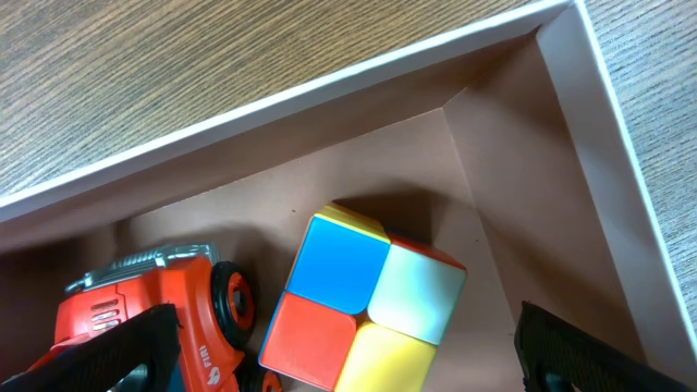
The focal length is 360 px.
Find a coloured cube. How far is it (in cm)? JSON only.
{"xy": [415, 298], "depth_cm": 10.5}
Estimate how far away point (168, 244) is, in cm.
15.8
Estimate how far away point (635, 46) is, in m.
0.149
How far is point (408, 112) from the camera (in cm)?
13.5
